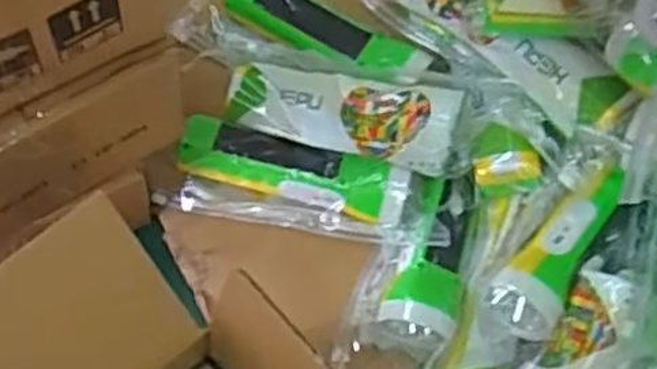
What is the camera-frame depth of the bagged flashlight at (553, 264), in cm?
57.5
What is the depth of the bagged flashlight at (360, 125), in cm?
62.1
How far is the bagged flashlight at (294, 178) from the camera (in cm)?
62.7
